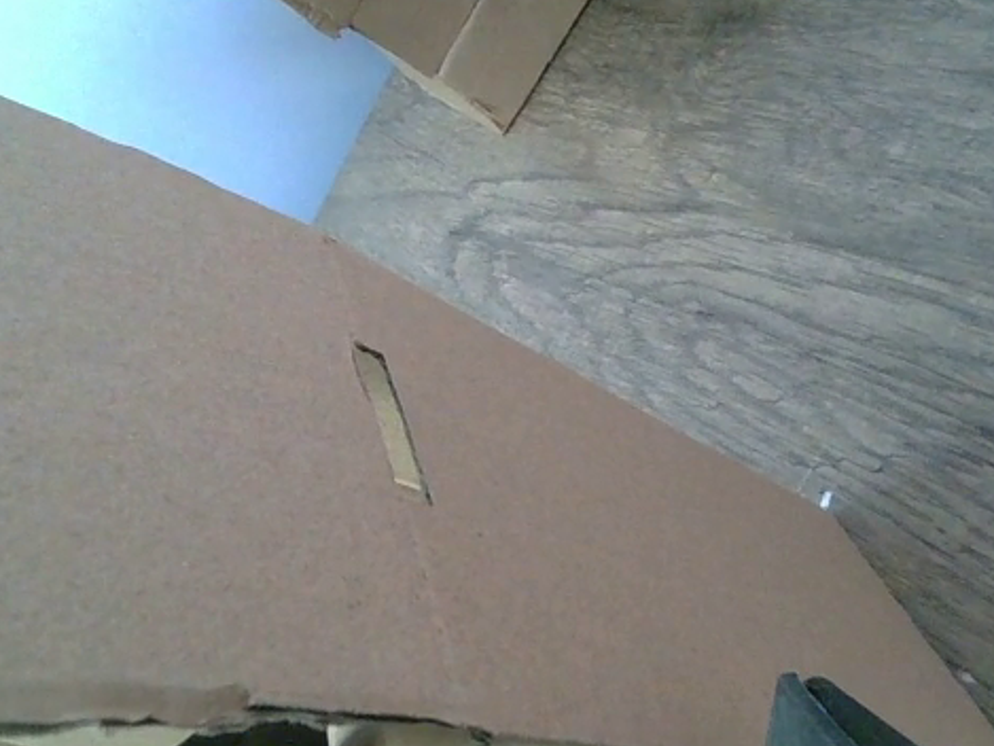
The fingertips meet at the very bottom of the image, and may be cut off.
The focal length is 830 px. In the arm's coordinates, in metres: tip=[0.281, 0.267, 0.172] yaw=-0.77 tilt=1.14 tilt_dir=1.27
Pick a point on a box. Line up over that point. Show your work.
Box: pixel (287, 492)
Going straight down, the gripper lands at: (547, 724)
Gap right in the image ≈ -0.006 m
Gap up in the image ≈ 0.019 m
Image right, in the arm's axes = (cos(yaw), sin(yaw)) = (cos(-0.77), sin(-0.77)) = (0.718, -0.696)
Image up, in the arm's axes = (-sin(yaw), cos(yaw)) = (0.696, 0.718)
Move = gap right · image right + gap up · image up = -0.006 · (0.718, -0.696) + 0.019 · (0.696, 0.718) = (0.009, 0.018) m
Goal = tip + move = (0.281, 0.267) + (0.009, 0.018) = (0.290, 0.285) m
Length of the move = √(0.009² + 0.018²) = 0.02012 m
Lined up to begin with (within 0.02 m)? 0.02012 ≥ 0.02, so no
